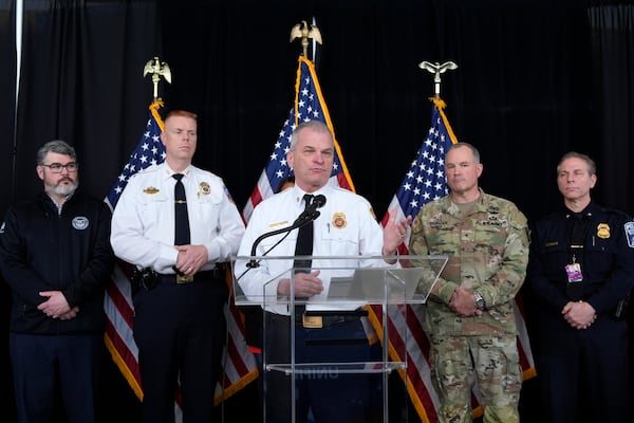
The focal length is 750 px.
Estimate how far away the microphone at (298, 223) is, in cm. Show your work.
Opposite edges: (246, 266), (325, 195)
True size across the view ≈ 33.3 cm
Apparent size = √((325 - 246)² + (266 - 195)²) = 106 px
Depth = focal length · true size / apparent size = 750 · 33.3 / 106 = 235.6 cm
